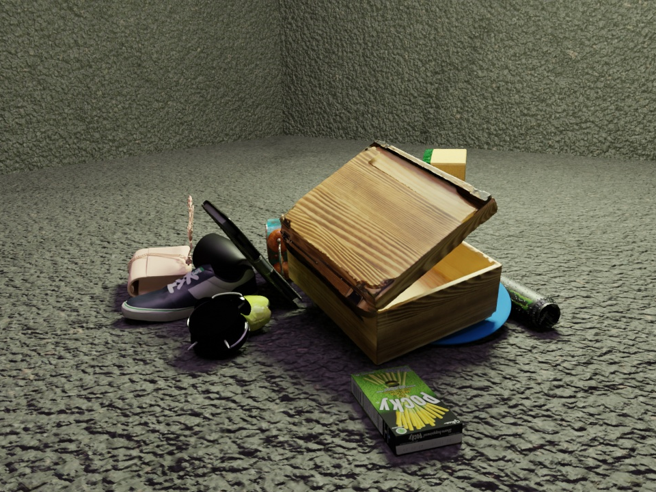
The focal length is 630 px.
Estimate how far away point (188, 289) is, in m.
1.051
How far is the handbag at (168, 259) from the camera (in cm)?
118.3
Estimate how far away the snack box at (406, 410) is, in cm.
75.3
